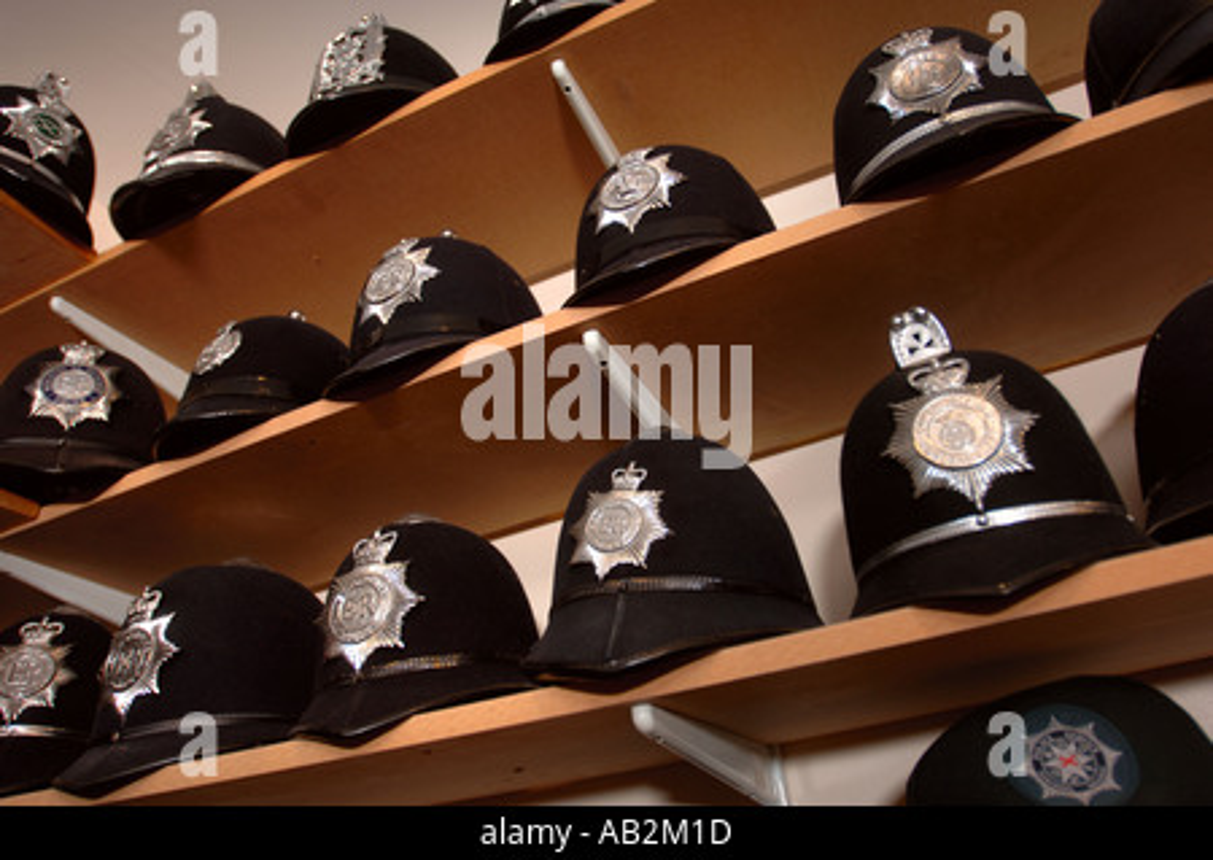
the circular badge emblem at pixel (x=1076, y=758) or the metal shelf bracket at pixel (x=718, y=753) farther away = The metal shelf bracket.
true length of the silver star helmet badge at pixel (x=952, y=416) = 15.4 centimeters.
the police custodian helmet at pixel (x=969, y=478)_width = 21.0 centimeters.
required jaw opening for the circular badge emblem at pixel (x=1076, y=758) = 7.9 centimeters.
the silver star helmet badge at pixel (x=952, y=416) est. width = 9.5 centimeters.
